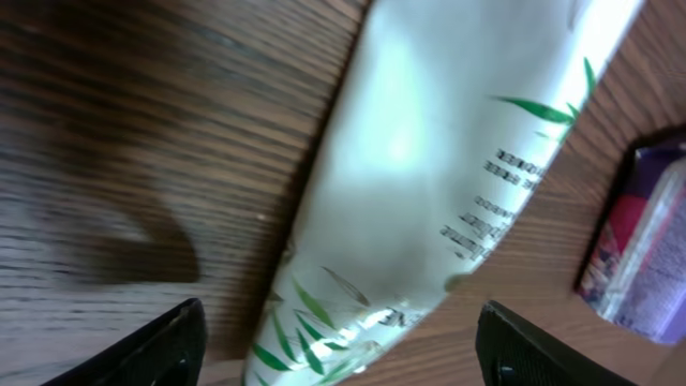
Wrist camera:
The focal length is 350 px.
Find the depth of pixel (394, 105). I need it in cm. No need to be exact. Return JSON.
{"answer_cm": 9}
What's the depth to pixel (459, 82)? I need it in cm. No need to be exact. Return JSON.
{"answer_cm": 8}
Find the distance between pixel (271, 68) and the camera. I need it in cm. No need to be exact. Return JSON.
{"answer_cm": 9}
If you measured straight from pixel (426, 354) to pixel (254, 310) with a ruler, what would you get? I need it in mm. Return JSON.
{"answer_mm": 115}
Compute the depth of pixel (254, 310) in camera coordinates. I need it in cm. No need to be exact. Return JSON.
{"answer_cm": 12}
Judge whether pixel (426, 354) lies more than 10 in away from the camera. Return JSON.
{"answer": false}
